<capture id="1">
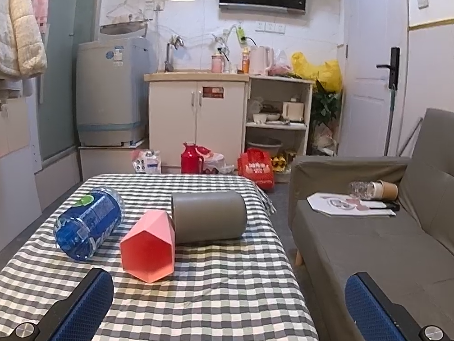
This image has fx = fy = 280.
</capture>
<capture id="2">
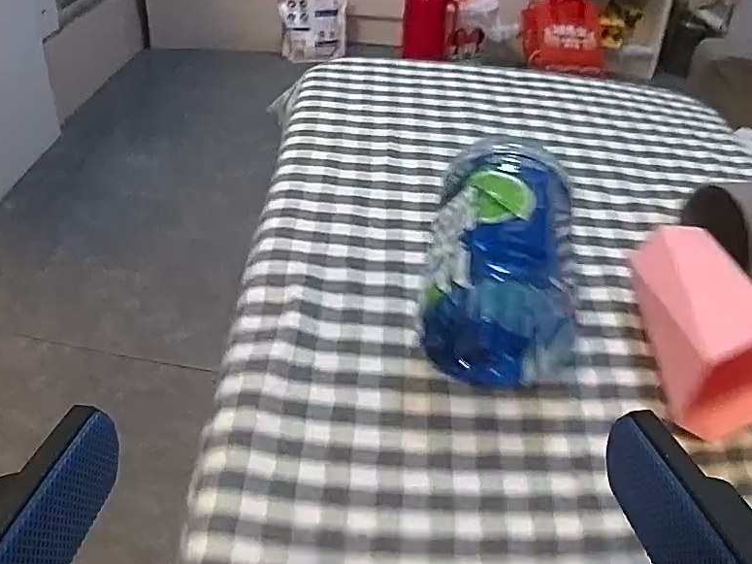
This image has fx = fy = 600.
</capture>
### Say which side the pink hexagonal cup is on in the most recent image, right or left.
Right.

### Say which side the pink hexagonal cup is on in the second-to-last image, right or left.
Left.

